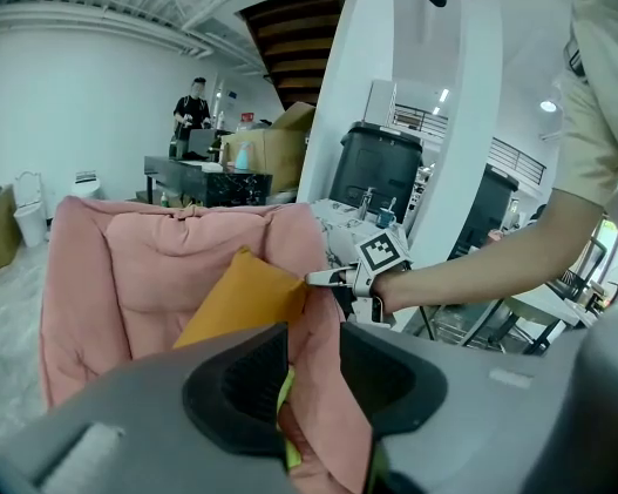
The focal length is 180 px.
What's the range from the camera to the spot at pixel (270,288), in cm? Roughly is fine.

32 cm

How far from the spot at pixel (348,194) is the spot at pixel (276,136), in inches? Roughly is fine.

25 in

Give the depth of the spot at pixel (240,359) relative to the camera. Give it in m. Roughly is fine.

0.06 m

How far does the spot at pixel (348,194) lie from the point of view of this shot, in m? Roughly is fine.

1.17 m

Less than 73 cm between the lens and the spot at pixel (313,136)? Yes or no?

No

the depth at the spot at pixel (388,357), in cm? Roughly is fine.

6 cm

